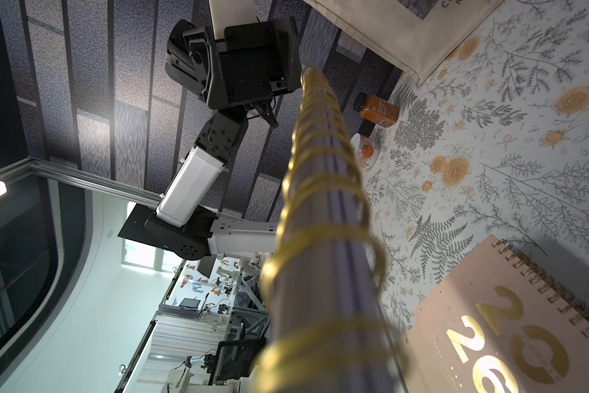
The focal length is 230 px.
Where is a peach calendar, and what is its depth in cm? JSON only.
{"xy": [515, 330], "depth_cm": 19.1}
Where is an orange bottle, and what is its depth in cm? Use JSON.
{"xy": [376, 110], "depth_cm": 54.4}
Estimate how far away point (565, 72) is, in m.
0.26
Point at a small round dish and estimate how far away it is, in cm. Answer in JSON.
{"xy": [363, 151], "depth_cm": 59.0}
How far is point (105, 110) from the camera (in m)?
0.65
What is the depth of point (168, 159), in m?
0.73
